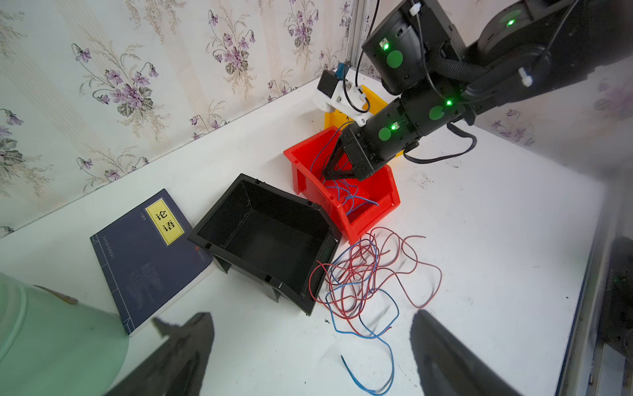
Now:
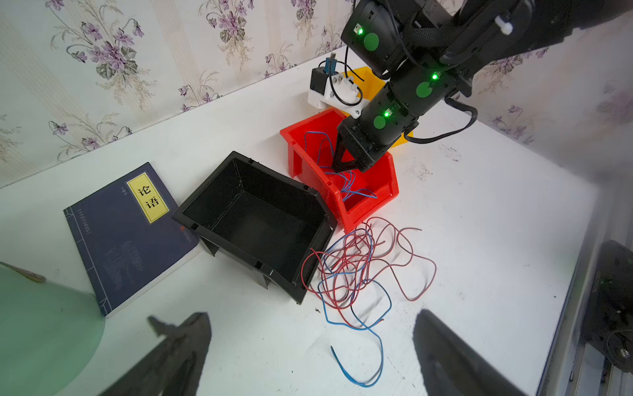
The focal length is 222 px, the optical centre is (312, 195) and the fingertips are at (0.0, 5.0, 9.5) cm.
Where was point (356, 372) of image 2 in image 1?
[368, 381]
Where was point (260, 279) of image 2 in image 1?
[270, 292]
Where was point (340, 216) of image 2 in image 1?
[344, 229]
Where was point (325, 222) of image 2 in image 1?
[330, 235]
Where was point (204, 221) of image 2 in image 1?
[217, 240]
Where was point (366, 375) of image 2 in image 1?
[377, 384]
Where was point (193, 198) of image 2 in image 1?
[206, 219]
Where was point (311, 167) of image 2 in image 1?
[314, 183]
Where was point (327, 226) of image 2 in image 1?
[332, 239]
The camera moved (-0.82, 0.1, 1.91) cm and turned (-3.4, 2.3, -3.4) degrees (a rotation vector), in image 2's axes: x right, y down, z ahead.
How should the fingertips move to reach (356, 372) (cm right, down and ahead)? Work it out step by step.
Same point in image 1: (368, 381)
Lens distortion: small
Corrected for the turn = (368, 381) rotated by (3.4, -2.3, 3.4) degrees = (346, 361)
Parallax in y = 361 − 372 = -11 px
Pixels from centre = 361 − 195 = 166 px
Depth = (focal length × move down − pixels from centre × move ahead) ÷ parallax = (222 × 0.1 − 166 × 1.91) ÷ (-11) = (22.2 − 317.06) ÷ (-11) = -294.86 ÷ (-11) = 26.8 cm
Right of the camera ≈ 5.4 cm
Down from the camera ≈ 20.0 cm
Offset = (right, down, depth) − fingertips = (5.4, 20.0, 26.8) − (0.0, 5.0, 9.5) = (5.4, 15.0, 17.3) cm
Would the fingertips close on that exact spot? no
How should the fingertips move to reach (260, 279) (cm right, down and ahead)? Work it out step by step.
Same point in image 1: (270, 292)
Lens distortion: small
Corrected for the turn = (270, 292) rotated by (3.4, -2.3, 3.4) degrees = (257, 275)
Parallax in y = 275 − 279 = -4 px, too small to triangulate
Depth ≈ 27.4 cm
Right of the camera ≈ -6.4 cm
Down from the camera ≈ 9.7 cm
Offset = (right, down, depth) − fingertips = (-6.4, 9.7, 27.4) − (0.0, 5.0, 9.5) = (-6.4, 4.7, 17.9) cm
Would the fingertips close on that exact spot? no
